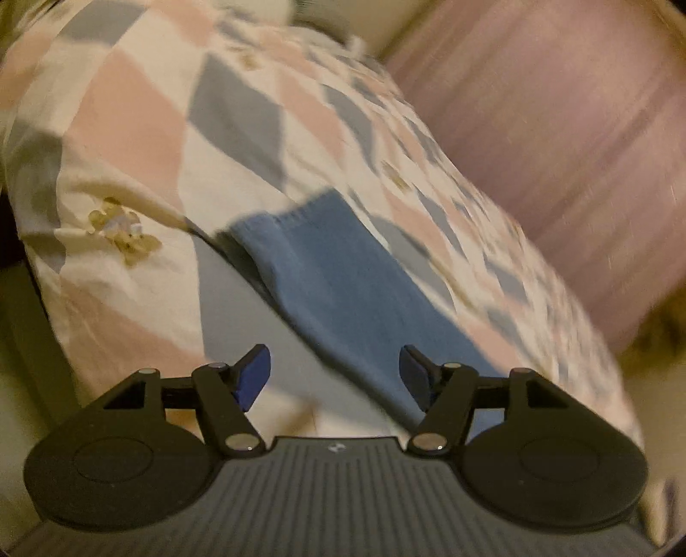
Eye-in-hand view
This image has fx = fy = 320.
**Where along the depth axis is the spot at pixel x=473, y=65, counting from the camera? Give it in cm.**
In camera coordinates, the spot at pixel x=473, y=65 has a depth of 153.5 centimetres.

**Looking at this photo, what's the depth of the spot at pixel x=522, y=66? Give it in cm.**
The camera is separated from the spot at pixel x=522, y=66 by 139.3 centimetres.

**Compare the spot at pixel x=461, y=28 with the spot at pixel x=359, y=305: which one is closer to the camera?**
In the comparison between the spot at pixel x=461, y=28 and the spot at pixel x=359, y=305, the closer to the camera is the spot at pixel x=359, y=305.

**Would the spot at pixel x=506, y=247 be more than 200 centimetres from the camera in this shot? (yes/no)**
No.

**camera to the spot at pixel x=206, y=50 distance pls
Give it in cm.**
The depth at the spot at pixel x=206, y=50 is 33.0 centimetres.

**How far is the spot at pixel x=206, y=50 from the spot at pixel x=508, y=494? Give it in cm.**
The segment joining the spot at pixel x=206, y=50 and the spot at pixel x=508, y=494 has a length of 49.7 centimetres.

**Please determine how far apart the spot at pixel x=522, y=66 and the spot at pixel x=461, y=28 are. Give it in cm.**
The spot at pixel x=461, y=28 lies at a distance from the spot at pixel x=522, y=66 of about 45.4 centimetres.

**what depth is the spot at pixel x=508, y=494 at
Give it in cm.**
The camera is separated from the spot at pixel x=508, y=494 by 4.0 centimetres.

